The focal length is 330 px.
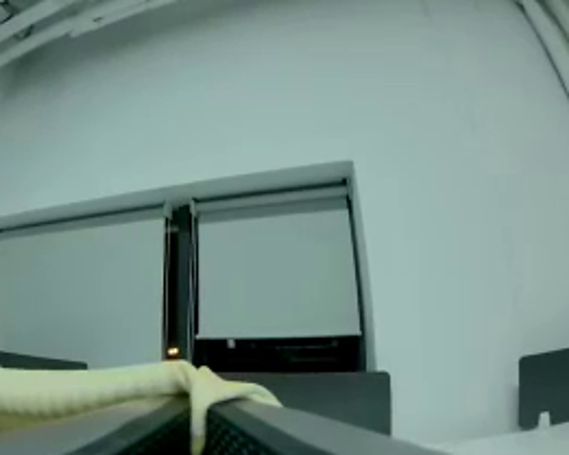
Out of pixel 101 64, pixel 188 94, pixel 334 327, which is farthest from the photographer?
pixel 101 64

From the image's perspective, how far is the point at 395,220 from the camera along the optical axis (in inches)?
47.22

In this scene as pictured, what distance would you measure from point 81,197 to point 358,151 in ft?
4.190

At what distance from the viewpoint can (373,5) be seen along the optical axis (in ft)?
4.924

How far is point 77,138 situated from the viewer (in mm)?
1512

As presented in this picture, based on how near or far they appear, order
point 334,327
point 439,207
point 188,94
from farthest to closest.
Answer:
point 188,94 → point 334,327 → point 439,207

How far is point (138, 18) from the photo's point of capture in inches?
67.79

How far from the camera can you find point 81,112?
1564mm

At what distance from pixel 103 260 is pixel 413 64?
1692 millimetres

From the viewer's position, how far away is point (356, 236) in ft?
4.476

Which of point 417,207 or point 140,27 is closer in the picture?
point 417,207

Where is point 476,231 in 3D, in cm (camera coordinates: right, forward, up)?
(69.2, 115.8, -1.3)

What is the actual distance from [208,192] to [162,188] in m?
0.204

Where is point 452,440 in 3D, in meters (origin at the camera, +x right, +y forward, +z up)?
(0.578, 0.955, -0.681)

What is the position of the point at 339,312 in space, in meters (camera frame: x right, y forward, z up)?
(0.223, 1.317, -0.336)

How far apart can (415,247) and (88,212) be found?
4.921 feet

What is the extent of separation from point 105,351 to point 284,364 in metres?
0.815

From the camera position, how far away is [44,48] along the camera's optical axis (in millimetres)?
1824

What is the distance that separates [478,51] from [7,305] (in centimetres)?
275.2

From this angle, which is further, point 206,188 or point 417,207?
point 206,188

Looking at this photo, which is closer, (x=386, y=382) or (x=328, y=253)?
(x=386, y=382)

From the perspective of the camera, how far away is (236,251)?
4.680 feet

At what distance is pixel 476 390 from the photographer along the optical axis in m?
1.011
